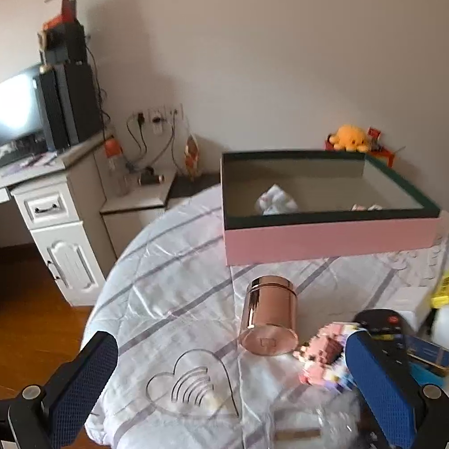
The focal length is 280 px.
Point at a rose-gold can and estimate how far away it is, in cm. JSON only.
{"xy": [271, 299], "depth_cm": 20.8}
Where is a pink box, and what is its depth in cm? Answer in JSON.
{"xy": [326, 182], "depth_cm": 46.5}
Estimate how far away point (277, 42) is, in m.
1.012
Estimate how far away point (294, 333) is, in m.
0.193
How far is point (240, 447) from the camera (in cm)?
14.7
